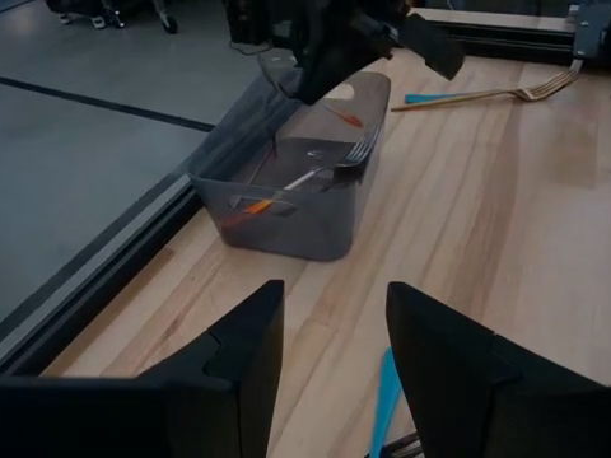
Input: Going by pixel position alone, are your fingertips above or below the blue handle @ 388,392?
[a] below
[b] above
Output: b
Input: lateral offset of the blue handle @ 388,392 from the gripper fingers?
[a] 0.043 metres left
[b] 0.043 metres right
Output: b
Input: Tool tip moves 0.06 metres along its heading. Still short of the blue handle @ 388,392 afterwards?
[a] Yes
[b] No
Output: a
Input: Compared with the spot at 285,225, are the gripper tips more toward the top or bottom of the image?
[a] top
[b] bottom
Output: b
